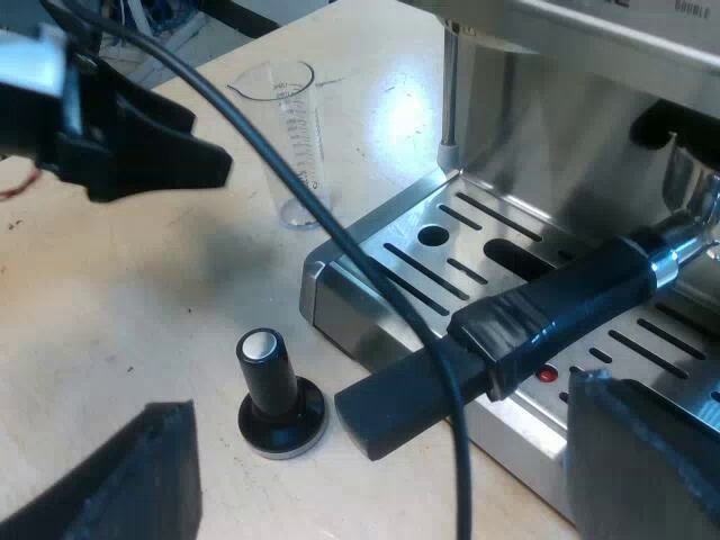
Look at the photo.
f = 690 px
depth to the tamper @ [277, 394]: 36.2 centimeters
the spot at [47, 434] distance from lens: 40.7 centimeters
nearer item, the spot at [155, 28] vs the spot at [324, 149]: the spot at [324, 149]
